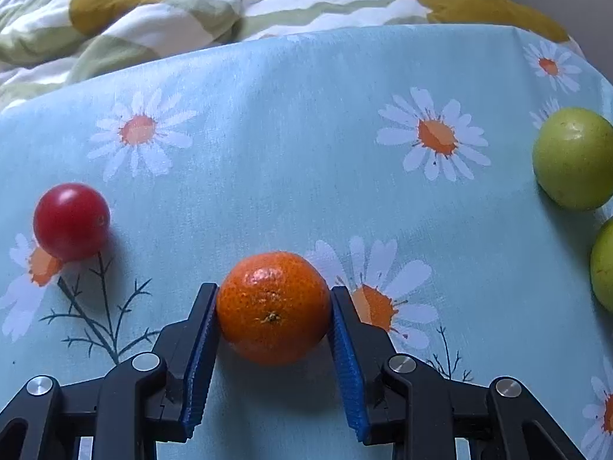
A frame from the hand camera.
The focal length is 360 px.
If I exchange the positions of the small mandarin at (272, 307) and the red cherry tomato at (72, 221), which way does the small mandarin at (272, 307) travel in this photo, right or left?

left

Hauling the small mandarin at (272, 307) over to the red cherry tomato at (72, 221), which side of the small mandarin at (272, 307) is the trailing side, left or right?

right

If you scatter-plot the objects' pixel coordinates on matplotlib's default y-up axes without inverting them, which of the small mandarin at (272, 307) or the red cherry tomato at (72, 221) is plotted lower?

the red cherry tomato

